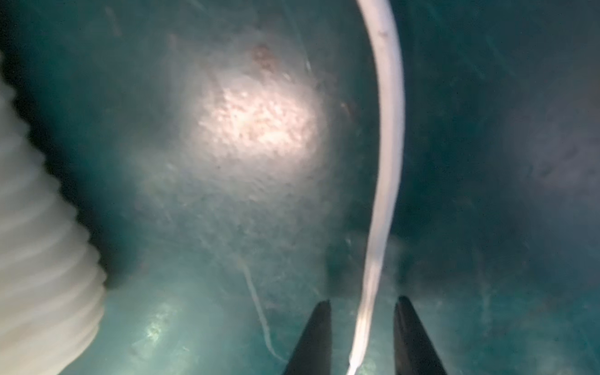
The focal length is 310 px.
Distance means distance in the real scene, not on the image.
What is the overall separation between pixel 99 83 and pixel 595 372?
0.175 m

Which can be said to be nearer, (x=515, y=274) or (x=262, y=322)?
(x=515, y=274)

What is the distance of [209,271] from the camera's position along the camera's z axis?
11.6 cm

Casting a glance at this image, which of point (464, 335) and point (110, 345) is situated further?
point (110, 345)

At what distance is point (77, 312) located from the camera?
114mm

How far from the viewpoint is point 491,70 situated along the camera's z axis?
0.052 metres

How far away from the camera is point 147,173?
0.309 feet

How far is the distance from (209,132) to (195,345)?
0.108 m

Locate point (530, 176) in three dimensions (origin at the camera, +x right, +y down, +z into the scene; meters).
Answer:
(0.053, -0.002, 0.063)

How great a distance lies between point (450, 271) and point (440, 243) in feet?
0.039

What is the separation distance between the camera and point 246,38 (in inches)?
2.44

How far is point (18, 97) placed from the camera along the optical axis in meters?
0.089

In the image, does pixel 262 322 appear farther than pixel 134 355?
No

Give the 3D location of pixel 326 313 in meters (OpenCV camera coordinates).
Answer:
(0.009, 0.034, 0.096)

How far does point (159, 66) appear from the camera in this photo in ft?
0.235

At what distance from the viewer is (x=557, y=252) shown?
74 millimetres

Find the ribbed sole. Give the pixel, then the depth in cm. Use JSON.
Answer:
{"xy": [3, 221], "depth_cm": 9.1}

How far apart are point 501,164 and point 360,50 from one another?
40mm
